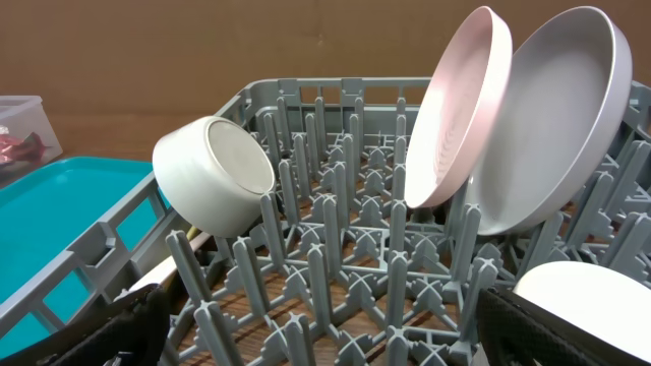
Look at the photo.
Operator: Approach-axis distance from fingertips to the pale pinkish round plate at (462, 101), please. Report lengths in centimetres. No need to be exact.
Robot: about 27 cm
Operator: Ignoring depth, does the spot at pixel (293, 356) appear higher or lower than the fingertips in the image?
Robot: lower
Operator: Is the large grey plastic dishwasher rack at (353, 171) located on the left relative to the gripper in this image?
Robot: no
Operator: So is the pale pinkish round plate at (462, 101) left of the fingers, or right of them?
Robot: right
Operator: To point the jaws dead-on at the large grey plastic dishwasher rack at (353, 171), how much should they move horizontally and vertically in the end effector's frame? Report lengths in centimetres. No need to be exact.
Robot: right 3 cm and down 8 cm
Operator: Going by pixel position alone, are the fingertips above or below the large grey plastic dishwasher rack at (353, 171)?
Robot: below
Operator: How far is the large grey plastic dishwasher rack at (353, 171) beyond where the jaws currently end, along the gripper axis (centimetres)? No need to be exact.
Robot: about 29 cm
